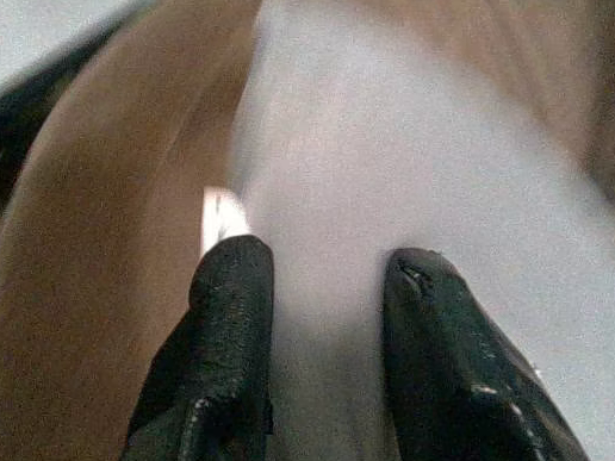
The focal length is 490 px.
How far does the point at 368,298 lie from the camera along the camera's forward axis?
0.093 metres

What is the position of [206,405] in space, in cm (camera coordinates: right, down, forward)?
(-1.2, 2.1, 5.8)

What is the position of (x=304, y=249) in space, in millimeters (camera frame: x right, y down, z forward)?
(-1, 4, 99)

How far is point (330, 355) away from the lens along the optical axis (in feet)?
0.287

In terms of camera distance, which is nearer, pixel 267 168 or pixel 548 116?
pixel 267 168

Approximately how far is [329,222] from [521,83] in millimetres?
405

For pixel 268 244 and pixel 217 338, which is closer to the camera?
pixel 217 338

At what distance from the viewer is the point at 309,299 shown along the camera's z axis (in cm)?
9.3

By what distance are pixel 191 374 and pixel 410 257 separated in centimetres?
4.6

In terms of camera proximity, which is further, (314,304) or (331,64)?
(331,64)

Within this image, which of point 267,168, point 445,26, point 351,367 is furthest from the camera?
point 445,26

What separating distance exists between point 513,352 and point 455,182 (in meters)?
0.063

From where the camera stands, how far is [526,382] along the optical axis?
6.2 centimetres

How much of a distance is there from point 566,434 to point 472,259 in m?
0.058

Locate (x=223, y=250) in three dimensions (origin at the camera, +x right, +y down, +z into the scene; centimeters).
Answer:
(-1.5, 0.4, 8.5)

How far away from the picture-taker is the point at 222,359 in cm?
6.2

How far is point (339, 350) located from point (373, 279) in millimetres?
16

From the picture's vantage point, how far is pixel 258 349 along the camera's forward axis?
0.067 meters

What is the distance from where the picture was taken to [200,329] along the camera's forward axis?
6.6 centimetres

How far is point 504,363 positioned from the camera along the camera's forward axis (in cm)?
6.4

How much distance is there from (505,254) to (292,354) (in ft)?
0.197

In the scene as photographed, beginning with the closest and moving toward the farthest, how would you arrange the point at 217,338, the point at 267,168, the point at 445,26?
the point at 217,338 < the point at 267,168 < the point at 445,26

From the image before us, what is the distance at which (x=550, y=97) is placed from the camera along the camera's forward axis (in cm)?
45.8
